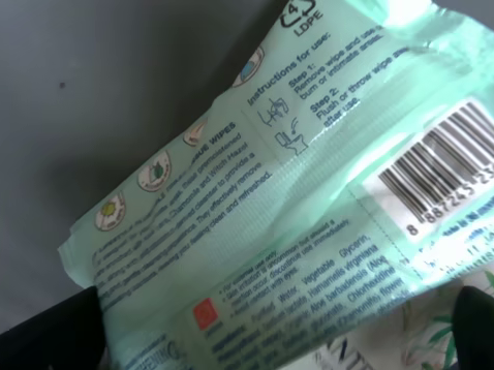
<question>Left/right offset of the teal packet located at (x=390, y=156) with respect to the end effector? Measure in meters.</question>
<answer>About 0.026 meters to the right, I think.</answer>
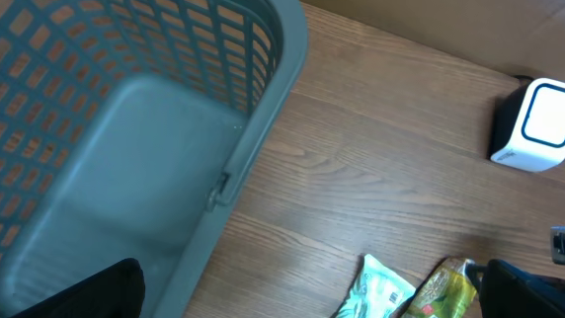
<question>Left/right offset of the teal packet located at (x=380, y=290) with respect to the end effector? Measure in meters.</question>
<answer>About 0.099 meters to the right, I think.</answer>
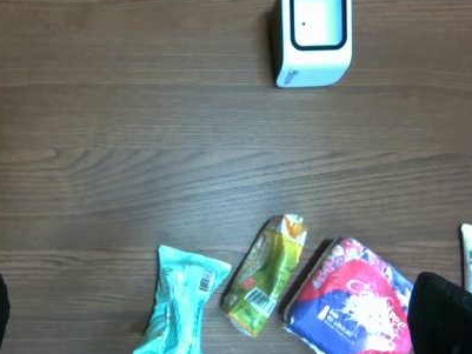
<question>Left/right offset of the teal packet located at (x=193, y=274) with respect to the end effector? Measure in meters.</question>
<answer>About 0.011 meters to the left, I think.</answer>
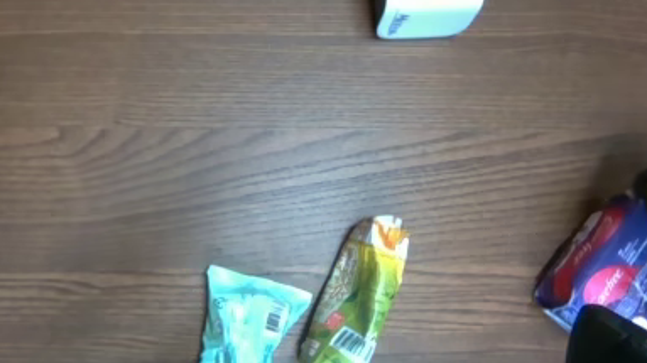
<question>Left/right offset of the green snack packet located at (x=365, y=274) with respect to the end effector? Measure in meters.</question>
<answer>About 0.074 meters to the right, I think.</answer>
